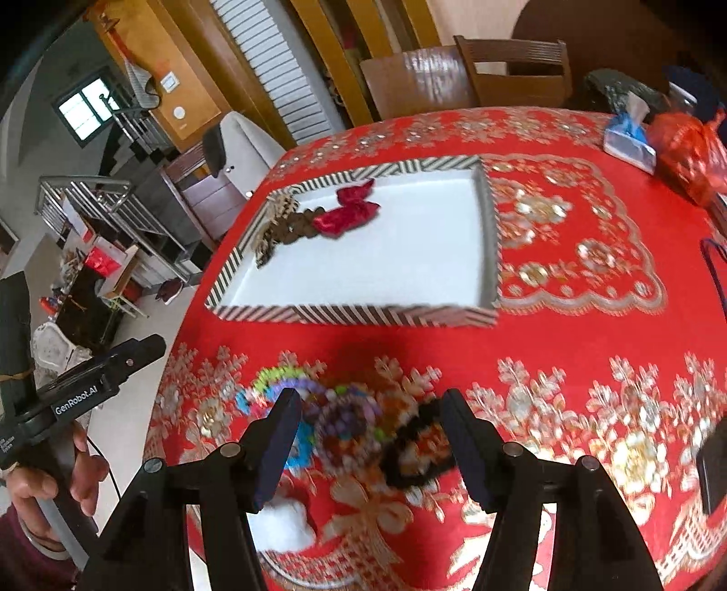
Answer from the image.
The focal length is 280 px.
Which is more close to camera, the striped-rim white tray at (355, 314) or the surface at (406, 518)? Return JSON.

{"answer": "surface at (406, 518)"}

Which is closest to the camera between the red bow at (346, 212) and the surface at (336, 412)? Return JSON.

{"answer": "surface at (336, 412)"}

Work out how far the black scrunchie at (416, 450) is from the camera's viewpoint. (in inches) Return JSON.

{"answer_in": 7.5}

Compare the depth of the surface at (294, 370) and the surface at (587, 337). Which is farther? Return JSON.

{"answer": "surface at (294, 370)"}

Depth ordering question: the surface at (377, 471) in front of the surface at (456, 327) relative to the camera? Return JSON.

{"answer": true}

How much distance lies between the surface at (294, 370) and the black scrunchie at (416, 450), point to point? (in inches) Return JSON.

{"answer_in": 5.2}

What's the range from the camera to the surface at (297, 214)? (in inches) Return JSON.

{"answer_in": 14.4}

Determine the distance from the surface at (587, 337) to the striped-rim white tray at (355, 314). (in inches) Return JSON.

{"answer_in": 8.1}

